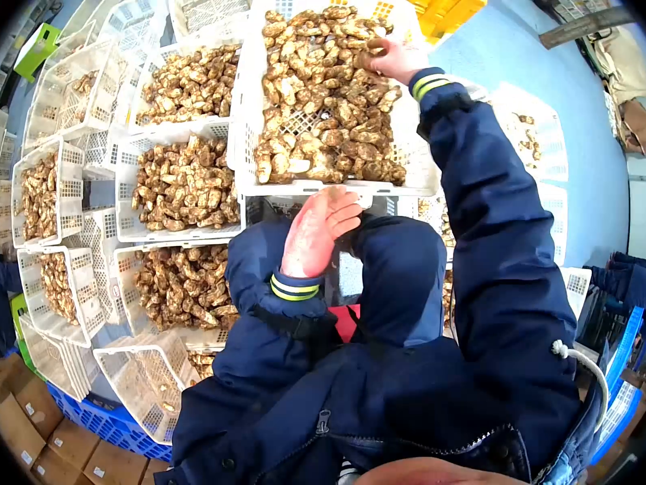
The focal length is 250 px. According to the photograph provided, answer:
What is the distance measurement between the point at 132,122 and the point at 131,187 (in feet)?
0.739

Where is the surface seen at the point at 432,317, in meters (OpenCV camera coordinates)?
(0.200, 0.137, 0.410)

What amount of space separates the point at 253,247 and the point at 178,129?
0.590 metres

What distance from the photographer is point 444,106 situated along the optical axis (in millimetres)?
257

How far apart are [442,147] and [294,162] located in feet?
0.914

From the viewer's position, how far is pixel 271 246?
0.371 m

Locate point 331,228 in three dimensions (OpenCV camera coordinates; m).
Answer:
(0.013, -0.020, 0.372)

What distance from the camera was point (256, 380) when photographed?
0.286 meters

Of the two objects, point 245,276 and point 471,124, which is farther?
point 245,276

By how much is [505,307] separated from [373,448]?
0.558ft

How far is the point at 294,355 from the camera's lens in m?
0.317

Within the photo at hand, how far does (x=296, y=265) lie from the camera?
0.315 meters

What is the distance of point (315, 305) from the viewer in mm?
331

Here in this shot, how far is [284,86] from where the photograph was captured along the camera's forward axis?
0.430 metres

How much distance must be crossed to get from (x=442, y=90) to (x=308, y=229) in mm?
259

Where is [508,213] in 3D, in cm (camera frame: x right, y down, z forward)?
(20.1, -3.1, 21.4)

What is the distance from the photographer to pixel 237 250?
0.386m

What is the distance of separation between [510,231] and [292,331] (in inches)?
11.71

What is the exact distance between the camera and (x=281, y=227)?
381 millimetres
